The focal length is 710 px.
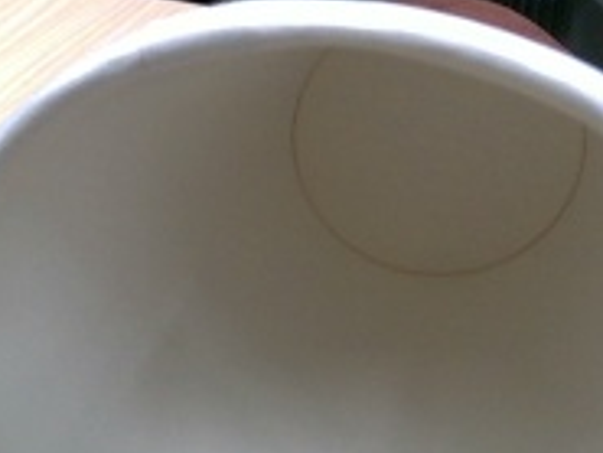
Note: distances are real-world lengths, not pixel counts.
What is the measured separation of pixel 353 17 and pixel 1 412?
5.3cm

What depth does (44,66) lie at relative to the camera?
39.5cm

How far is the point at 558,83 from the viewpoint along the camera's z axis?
0.135 feet

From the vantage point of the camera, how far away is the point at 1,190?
5.8 cm

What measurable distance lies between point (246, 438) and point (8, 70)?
0.352 meters

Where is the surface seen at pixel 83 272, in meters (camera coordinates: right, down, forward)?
(-0.023, 0.005, 0.073)

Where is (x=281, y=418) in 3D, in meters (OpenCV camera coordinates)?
(-0.003, 0.025, 0.093)

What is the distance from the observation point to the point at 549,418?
0.274 ft

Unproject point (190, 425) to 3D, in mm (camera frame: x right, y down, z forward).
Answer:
(-14, 25, 87)

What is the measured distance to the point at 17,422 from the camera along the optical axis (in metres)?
0.071

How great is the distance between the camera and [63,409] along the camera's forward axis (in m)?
0.075

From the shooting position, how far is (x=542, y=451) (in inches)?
3.24

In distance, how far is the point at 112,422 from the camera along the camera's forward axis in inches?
3.15

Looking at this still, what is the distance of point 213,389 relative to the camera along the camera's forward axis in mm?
90
